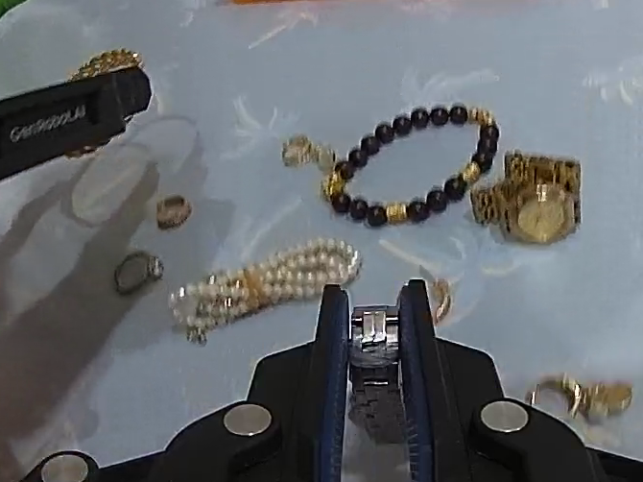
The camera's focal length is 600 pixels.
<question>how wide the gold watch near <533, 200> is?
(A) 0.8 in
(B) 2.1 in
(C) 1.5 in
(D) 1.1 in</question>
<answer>C</answer>
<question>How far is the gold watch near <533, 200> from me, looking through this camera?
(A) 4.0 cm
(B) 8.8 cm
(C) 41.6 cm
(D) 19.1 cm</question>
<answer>D</answer>
